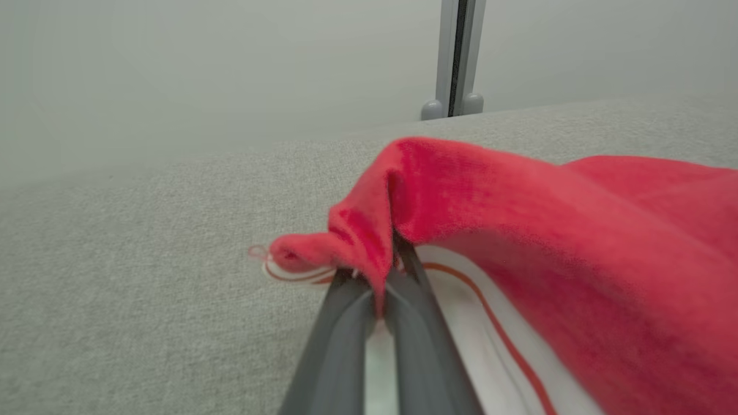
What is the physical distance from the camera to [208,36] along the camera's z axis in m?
0.51

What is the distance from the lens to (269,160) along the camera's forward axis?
0.910 ft

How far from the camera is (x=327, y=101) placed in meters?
0.60

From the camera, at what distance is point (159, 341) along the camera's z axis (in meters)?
0.15

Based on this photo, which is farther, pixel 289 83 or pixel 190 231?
pixel 289 83

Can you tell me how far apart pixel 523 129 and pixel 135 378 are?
0.29 meters

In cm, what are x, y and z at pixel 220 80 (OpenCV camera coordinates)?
(-22.1, -18.9, 54.9)

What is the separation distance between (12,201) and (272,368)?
0.28 metres

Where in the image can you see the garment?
(373, 238)

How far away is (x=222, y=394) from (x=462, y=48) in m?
0.63

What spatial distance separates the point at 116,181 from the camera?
27.7cm

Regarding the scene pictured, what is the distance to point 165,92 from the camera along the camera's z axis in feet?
1.79

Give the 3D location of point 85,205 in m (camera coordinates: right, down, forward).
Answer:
(-0.195, -0.002, 0.249)

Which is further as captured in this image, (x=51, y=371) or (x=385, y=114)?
(x=385, y=114)

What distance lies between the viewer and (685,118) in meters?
0.27

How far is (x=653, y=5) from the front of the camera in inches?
23.70

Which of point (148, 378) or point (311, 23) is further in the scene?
point (311, 23)

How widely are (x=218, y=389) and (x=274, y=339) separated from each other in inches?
1.05
